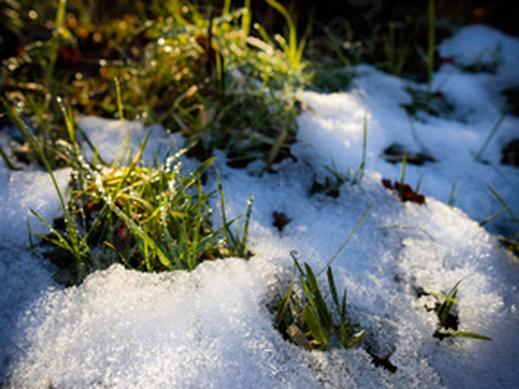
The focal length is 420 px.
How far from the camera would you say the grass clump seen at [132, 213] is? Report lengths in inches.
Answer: 13.0 inches.
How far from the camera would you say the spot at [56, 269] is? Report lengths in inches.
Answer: 12.5 inches.
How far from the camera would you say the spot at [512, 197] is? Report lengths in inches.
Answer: 15.4 inches.
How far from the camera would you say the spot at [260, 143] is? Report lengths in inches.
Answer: 16.1 inches.
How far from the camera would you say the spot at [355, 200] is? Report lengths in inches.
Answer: 14.6 inches.
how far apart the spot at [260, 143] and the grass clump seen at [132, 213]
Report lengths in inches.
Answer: 5.8 inches.
